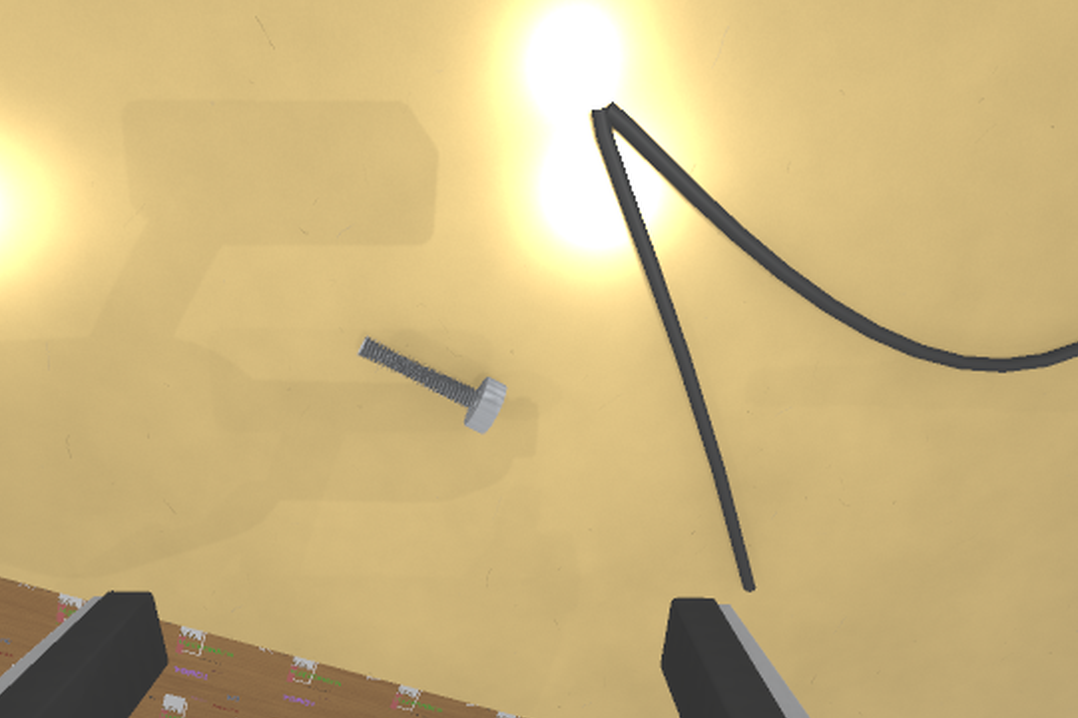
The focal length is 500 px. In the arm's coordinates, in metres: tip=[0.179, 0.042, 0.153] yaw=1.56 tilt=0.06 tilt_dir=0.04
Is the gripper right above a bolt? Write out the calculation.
Bolt: at (453, 389)
Spot straight below the gripper: (456, 391)
Error right in the picture ≈ -0.001 m
Error up in the picture ≈ 0.000 m
Picture right, in the arm's axes = (cos(yaw), sin(yaw)) = (cos(1.56), sin(1.56)) = (0.011, 1.000)
Picture up, in the arm's axes = (-sin(yaw), cos(yaw)) = (-1.000, 0.011)
Move = error right · picture right + error up · picture up = -0.001 · (0.011, 1.000) + 0.000 · (-1.000, 0.011) = (0.000, -0.001) m
Goal = tip + move = (0.179, 0.042) + (0.000, -0.001) = (0.179, 0.041) m
Length of the move = √(0.000² + (-0.001)²) = 0.001 m
Lined up (within 0.02 m)? 0.001 < 0.02, so yes
